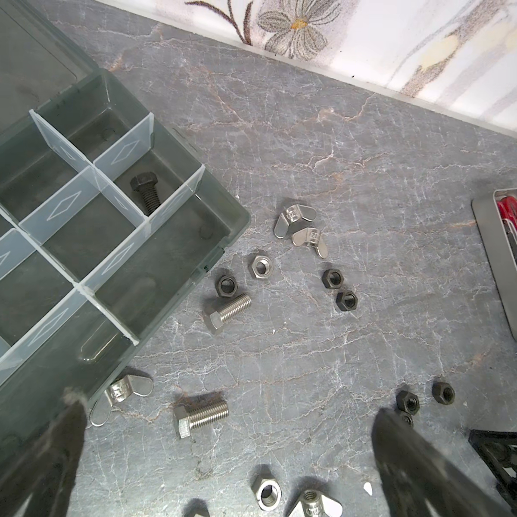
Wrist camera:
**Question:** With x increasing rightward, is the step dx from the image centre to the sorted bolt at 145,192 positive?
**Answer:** no

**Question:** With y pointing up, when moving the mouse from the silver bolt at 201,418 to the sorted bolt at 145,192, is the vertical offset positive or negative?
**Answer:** positive

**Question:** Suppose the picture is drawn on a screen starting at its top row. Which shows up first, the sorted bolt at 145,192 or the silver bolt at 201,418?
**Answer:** the sorted bolt

